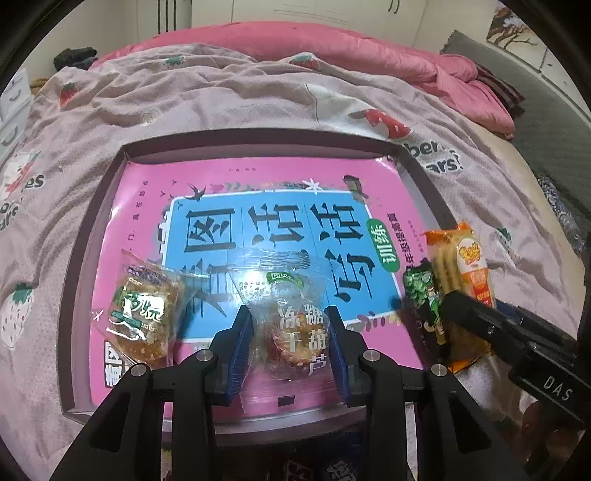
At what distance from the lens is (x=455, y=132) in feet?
1.04

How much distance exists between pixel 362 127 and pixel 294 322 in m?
0.27

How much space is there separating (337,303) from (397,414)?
98mm

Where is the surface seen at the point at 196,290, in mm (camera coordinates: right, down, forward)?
(-58, 23, 131)

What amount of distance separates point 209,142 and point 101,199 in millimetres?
111

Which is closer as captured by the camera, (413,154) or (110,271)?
(110,271)

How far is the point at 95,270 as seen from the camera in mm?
122

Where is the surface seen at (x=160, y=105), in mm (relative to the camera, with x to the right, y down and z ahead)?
(-183, -209, 232)

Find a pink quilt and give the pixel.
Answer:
(332, 48)

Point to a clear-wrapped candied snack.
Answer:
(296,333)

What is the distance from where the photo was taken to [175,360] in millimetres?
111

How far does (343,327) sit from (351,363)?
2.4 cm

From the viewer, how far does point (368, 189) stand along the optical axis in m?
0.21

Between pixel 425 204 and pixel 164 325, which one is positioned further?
pixel 425 204

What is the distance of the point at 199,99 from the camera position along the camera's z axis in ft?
0.77

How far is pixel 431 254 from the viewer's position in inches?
5.58

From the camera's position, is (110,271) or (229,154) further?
(229,154)

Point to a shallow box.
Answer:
(92,237)

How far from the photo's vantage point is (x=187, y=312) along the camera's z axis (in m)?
0.13

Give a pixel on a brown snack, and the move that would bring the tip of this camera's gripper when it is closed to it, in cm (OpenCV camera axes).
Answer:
[143, 315], offset (-7.5, -0.3, -3.5)

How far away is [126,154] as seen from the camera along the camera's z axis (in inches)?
6.43

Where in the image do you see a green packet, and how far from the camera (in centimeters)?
(421, 292), 13.1 centimeters
